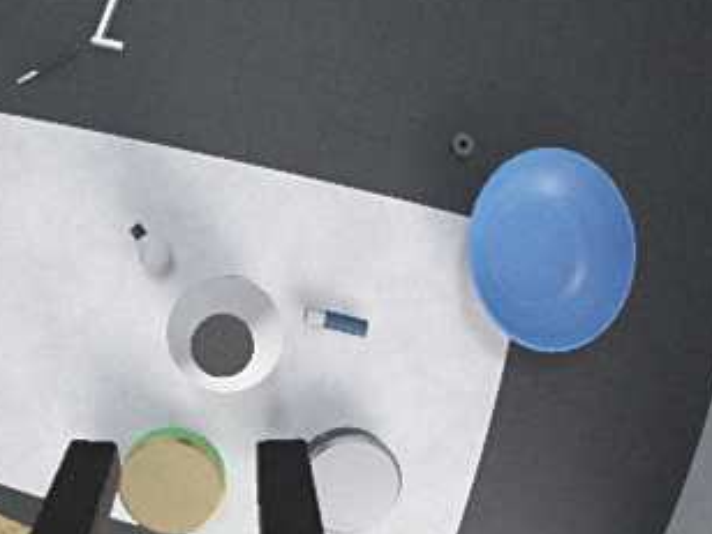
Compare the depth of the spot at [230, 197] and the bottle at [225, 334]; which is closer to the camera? The bottle at [225, 334] is closer to the camera.
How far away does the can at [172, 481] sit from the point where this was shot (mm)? Around 408 mm.
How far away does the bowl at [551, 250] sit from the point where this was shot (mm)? It's about 505 mm away.
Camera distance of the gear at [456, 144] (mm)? Estimated at 485 mm.
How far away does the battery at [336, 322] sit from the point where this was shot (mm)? Looks like 455 mm.
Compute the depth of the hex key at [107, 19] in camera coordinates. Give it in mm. 428 mm or so.
